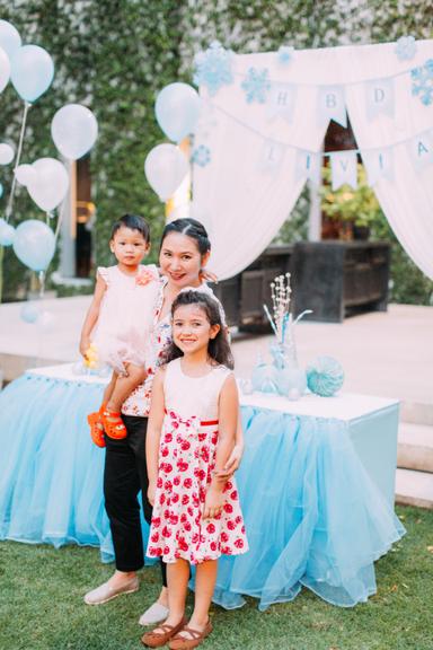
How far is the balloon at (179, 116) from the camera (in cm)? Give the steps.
Edges: (177, 82), (177, 143)
True span ≈ 33.2 cm
Span in the image = 143 − 82 = 61 px
Focal length ≈ 870 px
Depth = focal length × true span ÷ span in the image = 870 × 33.2 ÷ 61 = 473.5 cm
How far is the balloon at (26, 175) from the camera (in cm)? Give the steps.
Edges: (26, 163), (26, 187)
True span ≈ 12.8 cm
Span in the image = 187 − 163 = 24 px
Depth = focal length × true span ÷ span in the image = 870 × 12.8 ÷ 24 = 464.0 cm
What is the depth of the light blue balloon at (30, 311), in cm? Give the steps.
Edges: (30, 301), (30, 323)
True span ≈ 13.0 cm
Span in the image = 323 − 301 = 22 px
Depth = focal length × true span ÷ span in the image = 870 × 13.0 ÷ 22 = 514.1 cm
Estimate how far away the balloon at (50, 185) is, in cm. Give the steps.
Edges: (47, 157), (47, 213)
True span ≈ 29.6 cm
Span in the image = 213 − 157 = 56 px
Depth = focal length × true span ÷ span in the image = 870 × 29.6 ÷ 56 = 459.9 cm
